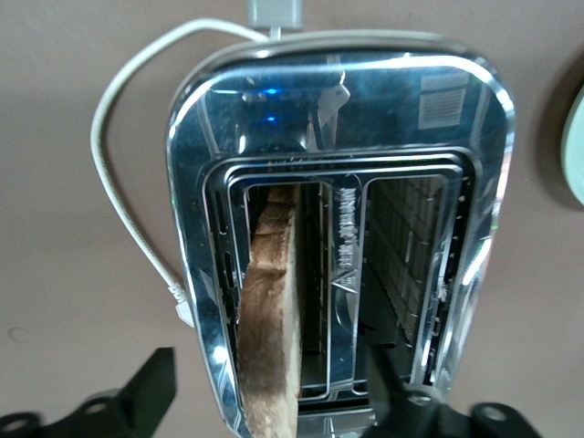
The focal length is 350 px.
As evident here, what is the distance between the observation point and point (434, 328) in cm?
19.6

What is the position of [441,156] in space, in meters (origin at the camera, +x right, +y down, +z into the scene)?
(0.061, -0.028, 0.147)

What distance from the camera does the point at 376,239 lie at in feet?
0.713

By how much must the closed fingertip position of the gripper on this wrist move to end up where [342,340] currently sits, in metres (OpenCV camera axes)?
(0.037, 0.002, 0.030)

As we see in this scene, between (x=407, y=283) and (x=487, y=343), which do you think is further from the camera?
(x=487, y=343)

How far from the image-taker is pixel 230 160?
14.3 centimetres

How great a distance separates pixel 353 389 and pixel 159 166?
248mm

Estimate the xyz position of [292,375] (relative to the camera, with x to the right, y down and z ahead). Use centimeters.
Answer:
(-0.1, 6.7, 15.4)

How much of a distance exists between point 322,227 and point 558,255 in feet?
1.253

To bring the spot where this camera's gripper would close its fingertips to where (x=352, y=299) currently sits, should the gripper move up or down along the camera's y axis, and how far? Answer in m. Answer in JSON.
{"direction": "up", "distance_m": 0.023}

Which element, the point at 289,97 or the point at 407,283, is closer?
the point at 289,97

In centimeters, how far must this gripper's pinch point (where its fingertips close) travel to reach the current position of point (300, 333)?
2.7

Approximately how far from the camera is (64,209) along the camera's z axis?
0.336 meters

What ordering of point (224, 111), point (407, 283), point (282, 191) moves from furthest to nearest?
point (407, 283)
point (282, 191)
point (224, 111)

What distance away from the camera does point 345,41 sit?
132 mm

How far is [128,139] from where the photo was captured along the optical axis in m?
0.311

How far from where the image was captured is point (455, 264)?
176 mm

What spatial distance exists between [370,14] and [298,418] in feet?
0.997

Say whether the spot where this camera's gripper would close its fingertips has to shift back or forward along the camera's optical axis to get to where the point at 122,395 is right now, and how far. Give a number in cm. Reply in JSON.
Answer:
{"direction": "back", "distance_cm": 4.9}

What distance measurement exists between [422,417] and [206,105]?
0.126 meters

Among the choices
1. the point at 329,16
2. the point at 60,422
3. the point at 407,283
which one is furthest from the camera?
the point at 329,16

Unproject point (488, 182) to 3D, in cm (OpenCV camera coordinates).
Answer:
(8.6, -1.8, 15.6)

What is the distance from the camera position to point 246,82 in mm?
130

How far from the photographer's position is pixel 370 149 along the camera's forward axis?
0.469ft

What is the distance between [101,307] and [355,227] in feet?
1.136

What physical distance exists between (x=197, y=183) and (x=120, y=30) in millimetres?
209
